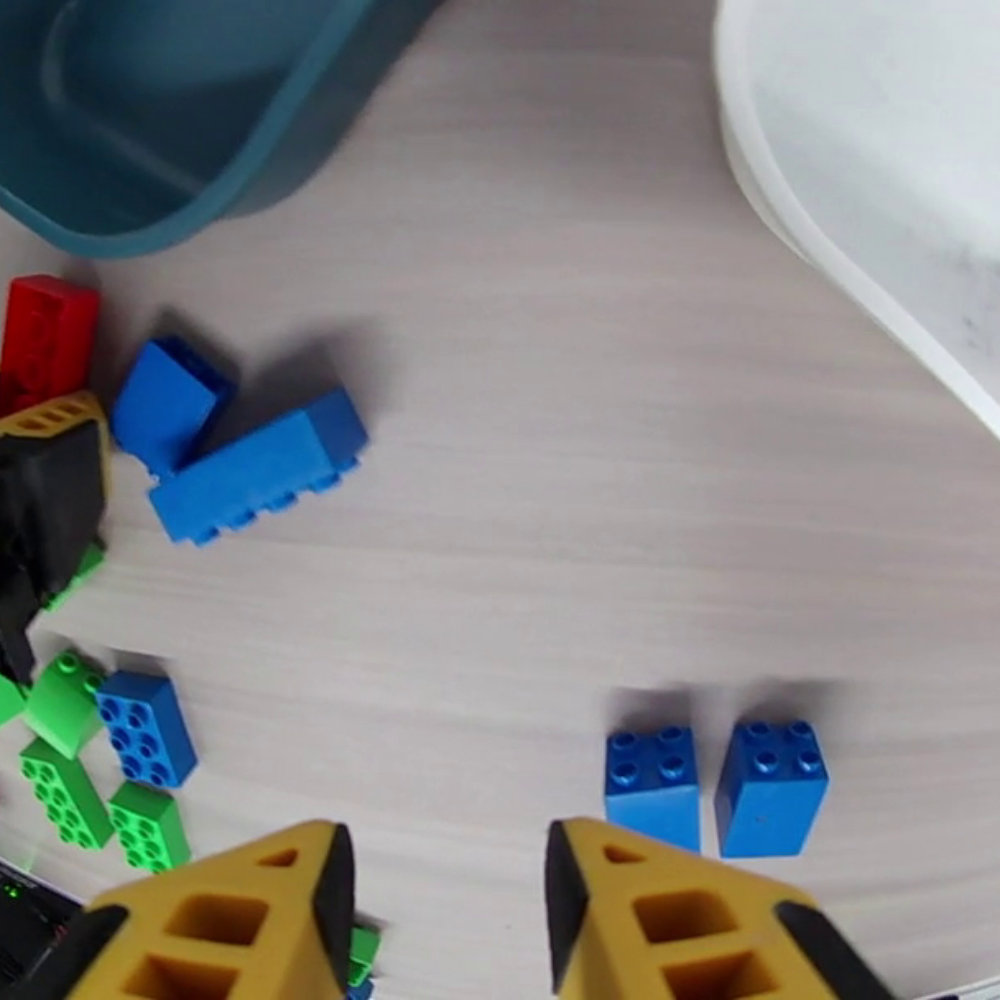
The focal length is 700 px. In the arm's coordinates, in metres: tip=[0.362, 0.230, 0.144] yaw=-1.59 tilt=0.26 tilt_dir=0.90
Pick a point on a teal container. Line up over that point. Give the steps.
Teal container: pixel (137, 134)
Where the gripper would land: (554, 538)
Offset right in the picture ~ -0.136 m
Offset up in the picture ~ 0.135 m
Picture right, in the arm's axes = (cos(yaw), sin(yaw)) = (cos(-1.59), sin(-1.59)) = (-0.019, -1.000)
Picture up, in the arm's axes = (-sin(yaw), cos(yaw)) = (1.000, -0.019)
Move = offset right * picture right + offset up * picture up = -0.136 * (-0.019, -1.000) + 0.135 * (1.000, -0.019) = (0.138, 0.133) m
New position = tip + move = (0.362, 0.230) + (0.138, 0.133) = (0.500, 0.363) m
Length of the move = sqrt(0.138**2 + 0.133**2) = 0.192 m
Lined up already (within 0.02 m)? 0.192 >= 0.02, so no
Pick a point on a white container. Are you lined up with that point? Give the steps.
White container: pixel (875, 198)
Where the gripper would land: (554, 538)
Offset right in the picture ~ 0.093 m
Offset up in the picture ~ 0.109 m
Picture right, in the arm's axes = (cos(yaw), sin(yaw)) = (cos(-1.59), sin(-1.59)) = (-0.019, -1.000)
Picture up, in the arm's axes = (-sin(yaw), cos(yaw)) = (1.000, -0.019)
Move = offset right * picture right + offset up * picture up = 0.093 * (-0.019, -1.000) + 0.109 * (1.000, -0.019) = (0.107, -0.095) m
New position = tip + move = (0.362, 0.230) + (0.107, -0.095) = (0.469, 0.135) m
Length of the move = sqrt(0.107**2 + (-0.095)**2) = 0.143 m
Lined up (within 0.02 m)? 0.143 >= 0.02, so no
